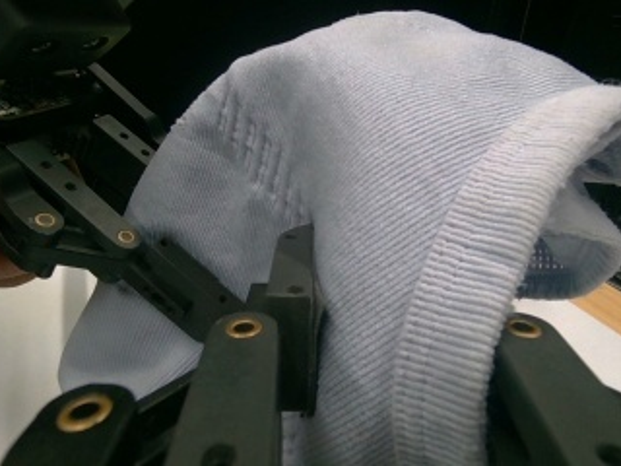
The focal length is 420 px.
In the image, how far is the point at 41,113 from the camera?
0.478 feet

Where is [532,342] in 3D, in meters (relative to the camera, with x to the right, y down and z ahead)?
(0.035, 0.017, 0.066)

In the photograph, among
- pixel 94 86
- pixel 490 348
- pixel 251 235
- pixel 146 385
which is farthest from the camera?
pixel 94 86

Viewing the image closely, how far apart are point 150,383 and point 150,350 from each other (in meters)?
0.01

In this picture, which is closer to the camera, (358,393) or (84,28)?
(358,393)

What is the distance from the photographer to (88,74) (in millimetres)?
168

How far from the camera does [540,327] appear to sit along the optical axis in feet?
0.23

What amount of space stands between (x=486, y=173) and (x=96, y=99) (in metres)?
0.15

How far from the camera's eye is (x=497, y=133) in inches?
3.03

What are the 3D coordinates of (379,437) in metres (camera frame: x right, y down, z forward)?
(0.012, 0.034, 0.070)

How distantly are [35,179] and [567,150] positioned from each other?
14.7 cm

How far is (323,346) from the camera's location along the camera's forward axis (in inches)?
3.09

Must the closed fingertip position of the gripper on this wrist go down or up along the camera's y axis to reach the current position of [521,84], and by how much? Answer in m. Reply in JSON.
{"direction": "up", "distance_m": 0.037}

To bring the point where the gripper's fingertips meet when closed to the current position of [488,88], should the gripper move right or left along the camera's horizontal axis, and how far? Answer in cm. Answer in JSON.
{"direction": "right", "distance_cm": 2.4}

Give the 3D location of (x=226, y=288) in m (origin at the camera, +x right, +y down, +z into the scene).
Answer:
(-0.026, 0.017, 0.129)

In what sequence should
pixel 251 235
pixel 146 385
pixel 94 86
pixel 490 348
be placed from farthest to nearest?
pixel 94 86
pixel 146 385
pixel 251 235
pixel 490 348

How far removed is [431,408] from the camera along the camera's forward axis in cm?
6.6

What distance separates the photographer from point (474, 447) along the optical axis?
0.212ft

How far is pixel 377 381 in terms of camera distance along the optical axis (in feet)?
0.23

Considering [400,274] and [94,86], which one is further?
[94,86]

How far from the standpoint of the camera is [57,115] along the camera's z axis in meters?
0.15

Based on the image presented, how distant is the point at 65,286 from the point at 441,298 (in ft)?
1.16

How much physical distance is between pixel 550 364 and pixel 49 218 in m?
0.14

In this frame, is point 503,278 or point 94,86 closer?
point 503,278

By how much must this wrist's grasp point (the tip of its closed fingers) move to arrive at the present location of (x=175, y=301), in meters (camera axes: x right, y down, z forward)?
(-0.052, 0.014, 0.015)

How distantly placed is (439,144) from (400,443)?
52 millimetres

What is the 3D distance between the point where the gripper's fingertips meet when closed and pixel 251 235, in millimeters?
31
